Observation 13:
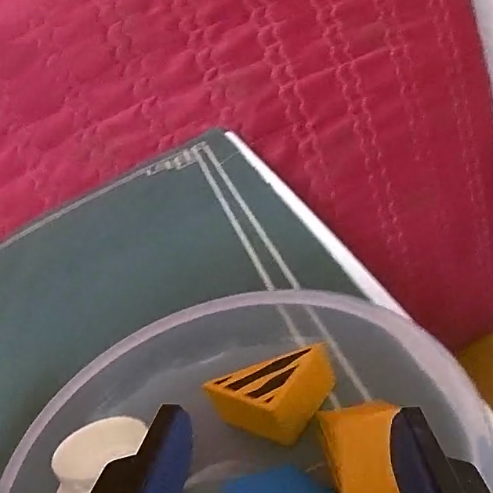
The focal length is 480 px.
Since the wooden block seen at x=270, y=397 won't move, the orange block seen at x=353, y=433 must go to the left in the image to meet it.
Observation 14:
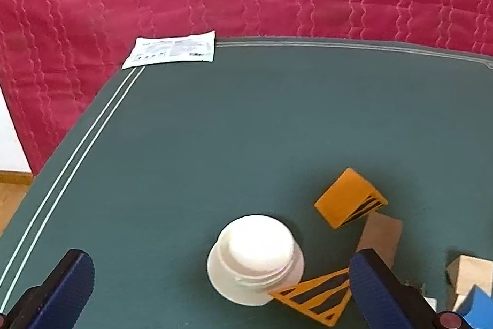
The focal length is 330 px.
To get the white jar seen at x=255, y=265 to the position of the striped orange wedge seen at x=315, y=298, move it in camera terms 0.03 m right, 0.01 m down and 0.03 m back.
